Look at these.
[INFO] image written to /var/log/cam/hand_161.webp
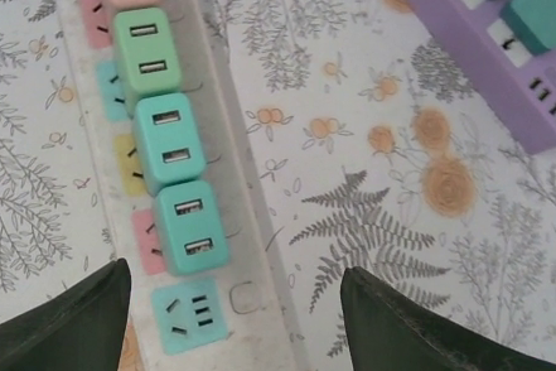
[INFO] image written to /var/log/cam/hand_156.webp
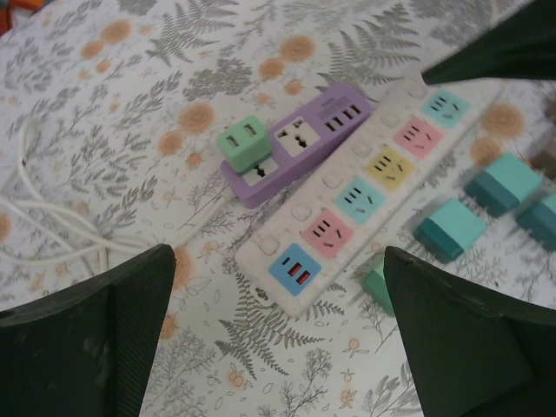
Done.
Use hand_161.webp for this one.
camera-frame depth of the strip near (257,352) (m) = 0.26
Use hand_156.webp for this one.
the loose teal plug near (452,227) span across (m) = 0.05
